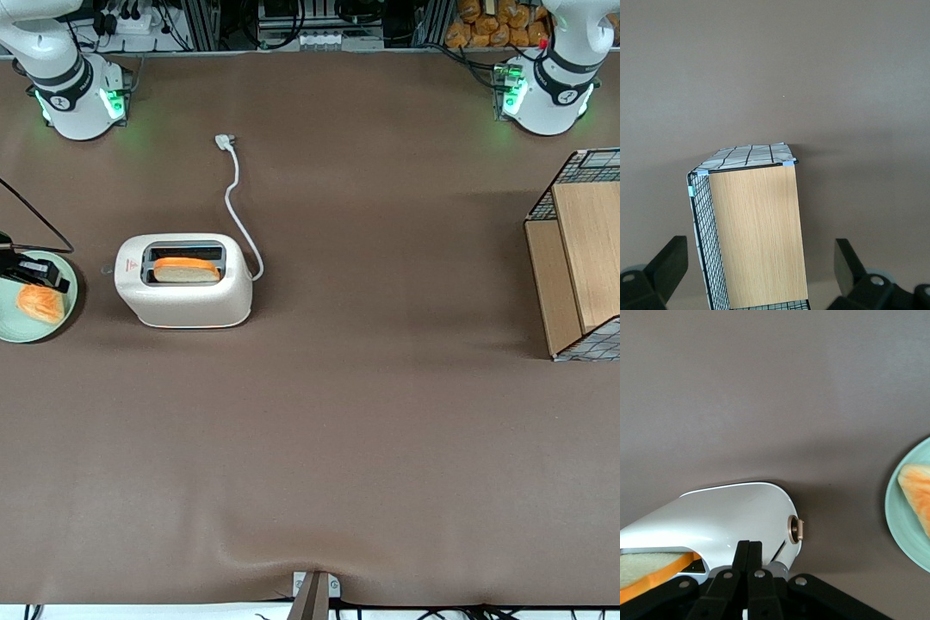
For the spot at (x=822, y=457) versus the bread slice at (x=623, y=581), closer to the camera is the bread slice at (x=623, y=581).
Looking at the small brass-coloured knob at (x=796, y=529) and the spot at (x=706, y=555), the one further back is the small brass-coloured knob at (x=796, y=529).
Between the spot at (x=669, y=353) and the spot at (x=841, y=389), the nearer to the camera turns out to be the spot at (x=841, y=389).
